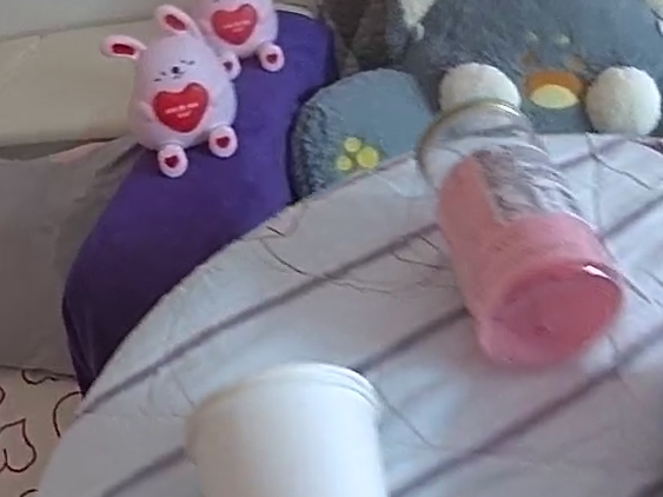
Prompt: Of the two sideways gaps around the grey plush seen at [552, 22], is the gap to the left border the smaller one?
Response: No

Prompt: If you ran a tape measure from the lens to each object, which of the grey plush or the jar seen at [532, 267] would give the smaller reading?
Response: The jar

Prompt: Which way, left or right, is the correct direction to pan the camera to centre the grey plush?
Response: Right

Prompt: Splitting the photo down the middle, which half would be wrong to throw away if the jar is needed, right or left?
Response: Right

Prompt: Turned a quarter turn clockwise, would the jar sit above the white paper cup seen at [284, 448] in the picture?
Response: No

